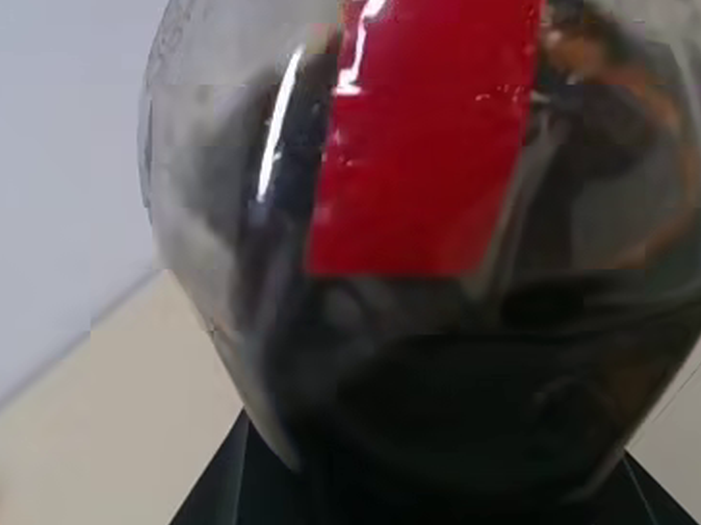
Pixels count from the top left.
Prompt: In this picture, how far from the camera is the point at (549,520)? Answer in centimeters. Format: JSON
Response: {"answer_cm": 6.6}

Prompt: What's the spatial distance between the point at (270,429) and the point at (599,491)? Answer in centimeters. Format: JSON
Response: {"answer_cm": 3.0}

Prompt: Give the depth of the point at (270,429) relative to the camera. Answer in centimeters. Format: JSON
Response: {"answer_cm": 6.5}

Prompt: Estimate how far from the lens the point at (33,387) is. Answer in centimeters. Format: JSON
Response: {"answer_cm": 45.3}

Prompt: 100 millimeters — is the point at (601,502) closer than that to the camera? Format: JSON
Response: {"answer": true}

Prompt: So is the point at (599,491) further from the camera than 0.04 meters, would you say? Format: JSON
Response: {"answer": true}

